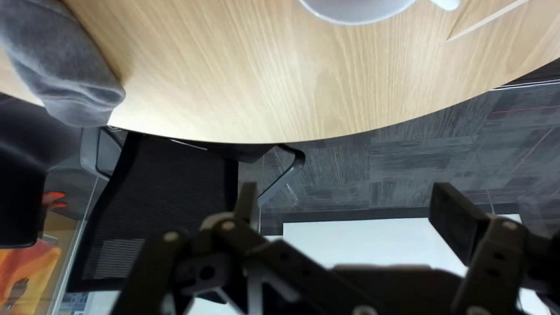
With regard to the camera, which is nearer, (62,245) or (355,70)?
(355,70)

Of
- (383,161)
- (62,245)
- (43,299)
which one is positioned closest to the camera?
(383,161)

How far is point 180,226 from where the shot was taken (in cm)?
95.5

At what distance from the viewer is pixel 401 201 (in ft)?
8.990

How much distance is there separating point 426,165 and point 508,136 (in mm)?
499

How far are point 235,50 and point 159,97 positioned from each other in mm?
141

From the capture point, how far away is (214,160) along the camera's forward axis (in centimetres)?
110.0

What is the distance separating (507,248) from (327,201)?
8.886 feet

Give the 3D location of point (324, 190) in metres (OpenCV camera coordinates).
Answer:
(0.334, 0.253, 2.562)

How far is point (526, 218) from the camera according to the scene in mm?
3016

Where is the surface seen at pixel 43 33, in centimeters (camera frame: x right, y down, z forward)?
(-22.7, -11.9, 30.5)

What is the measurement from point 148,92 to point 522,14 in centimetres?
42.5

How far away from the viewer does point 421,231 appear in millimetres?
2834

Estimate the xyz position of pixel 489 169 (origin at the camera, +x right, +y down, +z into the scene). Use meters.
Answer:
(1.426, 0.080, 2.217)

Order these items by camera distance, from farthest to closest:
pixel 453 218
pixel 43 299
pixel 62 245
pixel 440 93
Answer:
pixel 62 245
pixel 43 299
pixel 440 93
pixel 453 218

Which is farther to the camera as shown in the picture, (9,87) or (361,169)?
(361,169)

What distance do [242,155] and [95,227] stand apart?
0.469 m

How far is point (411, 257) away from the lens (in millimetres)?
2738

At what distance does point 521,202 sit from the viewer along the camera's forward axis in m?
2.707

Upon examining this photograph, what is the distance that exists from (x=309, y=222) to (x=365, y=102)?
2679 mm

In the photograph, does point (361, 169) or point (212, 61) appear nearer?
point (212, 61)

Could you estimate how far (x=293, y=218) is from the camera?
3059 mm

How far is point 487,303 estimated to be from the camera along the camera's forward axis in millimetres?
72
